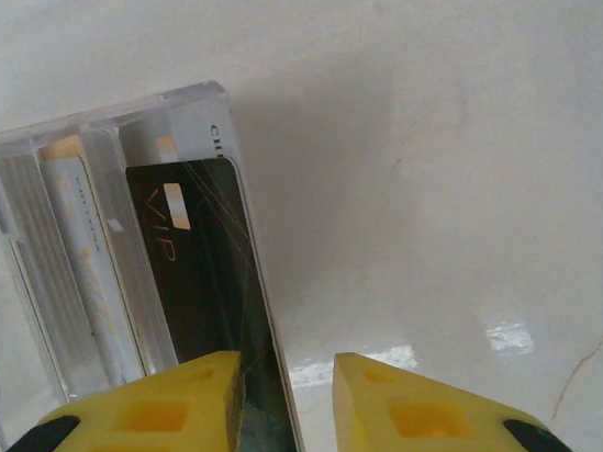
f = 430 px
1. If you measured straight from pixel [105, 188] to pixel [332, 418] with a ruler, what would you get, in centimeters?
12.5 centimeters.
2. So how far is pixel [175, 301] from pixel [13, 223], in centimeters?
4.8 centimeters.
3. Give me the range from the camera to pixel [332, 418]. (in centimeters)
17.0 centimeters.
